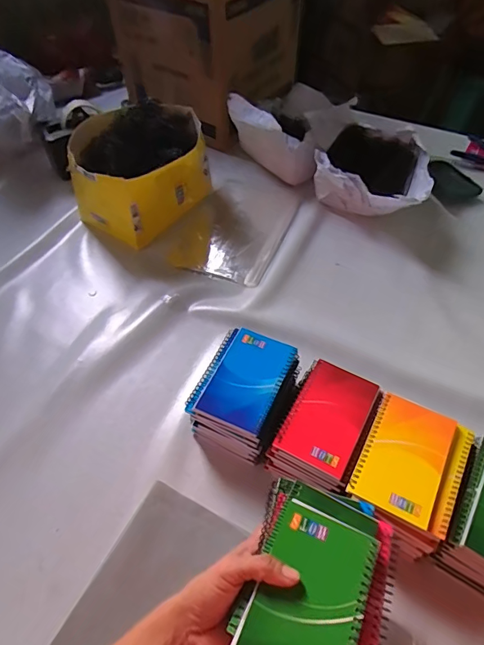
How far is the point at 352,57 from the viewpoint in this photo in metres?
1.62

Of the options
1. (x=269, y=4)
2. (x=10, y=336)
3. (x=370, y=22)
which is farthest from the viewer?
(x=370, y=22)

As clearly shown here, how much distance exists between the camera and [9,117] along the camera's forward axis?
76.7 cm

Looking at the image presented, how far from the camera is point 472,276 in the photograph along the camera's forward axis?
2.347 ft

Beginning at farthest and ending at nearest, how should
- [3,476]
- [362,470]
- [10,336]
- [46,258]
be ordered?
[46,258], [10,336], [3,476], [362,470]

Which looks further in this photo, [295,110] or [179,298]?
[295,110]

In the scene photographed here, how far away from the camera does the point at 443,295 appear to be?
69.7 centimetres

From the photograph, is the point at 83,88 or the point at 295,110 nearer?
the point at 295,110

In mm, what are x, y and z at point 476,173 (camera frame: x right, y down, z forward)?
(466, -297, 848)

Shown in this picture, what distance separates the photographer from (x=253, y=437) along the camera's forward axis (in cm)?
48.5

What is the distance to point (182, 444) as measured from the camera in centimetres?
54.1

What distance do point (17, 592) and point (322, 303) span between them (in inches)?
21.37

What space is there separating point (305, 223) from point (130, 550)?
1.929 feet

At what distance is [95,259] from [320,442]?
19.46 inches

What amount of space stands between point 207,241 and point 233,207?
92 mm

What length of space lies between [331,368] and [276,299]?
187 millimetres

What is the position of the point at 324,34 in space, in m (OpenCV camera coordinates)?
(0.292, -1.020, 1.512)

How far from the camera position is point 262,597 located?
32.9 cm

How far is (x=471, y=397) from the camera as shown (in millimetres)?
589

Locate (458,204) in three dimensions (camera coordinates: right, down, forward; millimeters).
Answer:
(411, -224, 809)

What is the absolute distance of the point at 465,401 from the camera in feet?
1.92

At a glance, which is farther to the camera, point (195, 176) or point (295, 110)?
point (295, 110)

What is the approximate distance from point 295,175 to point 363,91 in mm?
1174
